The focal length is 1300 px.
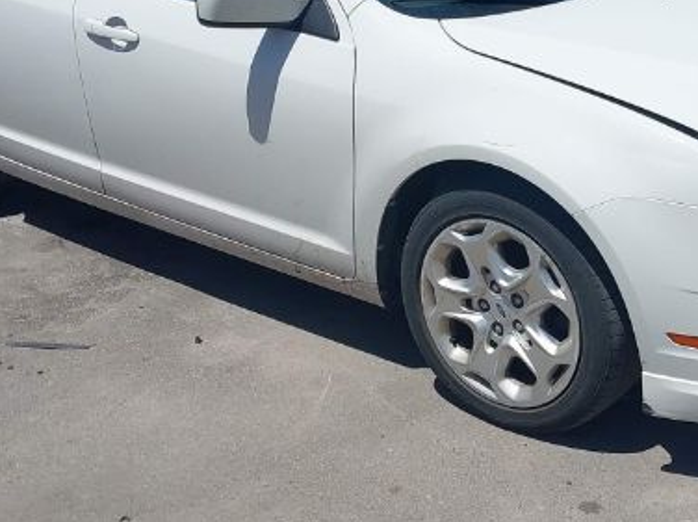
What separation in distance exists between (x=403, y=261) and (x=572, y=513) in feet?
2.83

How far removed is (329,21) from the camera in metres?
3.75

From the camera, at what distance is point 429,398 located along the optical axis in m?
3.94

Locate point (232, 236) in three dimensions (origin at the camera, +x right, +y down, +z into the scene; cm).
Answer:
(-37, -8, 424)

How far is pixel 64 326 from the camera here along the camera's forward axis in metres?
4.62

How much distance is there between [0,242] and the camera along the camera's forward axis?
17.7ft

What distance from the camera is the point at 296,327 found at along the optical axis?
4467 mm

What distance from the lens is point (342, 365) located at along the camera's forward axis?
419 cm

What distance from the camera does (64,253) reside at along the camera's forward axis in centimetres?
525

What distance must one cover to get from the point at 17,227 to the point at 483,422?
2.56m

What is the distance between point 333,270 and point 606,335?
977 millimetres

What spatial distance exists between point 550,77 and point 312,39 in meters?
0.80

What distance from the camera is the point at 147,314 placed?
15.3 ft

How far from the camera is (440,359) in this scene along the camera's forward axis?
3769 mm

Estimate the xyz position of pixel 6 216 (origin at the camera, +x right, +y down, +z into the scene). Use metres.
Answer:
(-1.44, -0.20, 5.68)

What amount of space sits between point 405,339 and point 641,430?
948 mm

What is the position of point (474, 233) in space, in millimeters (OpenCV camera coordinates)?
(340, -75, 3521)
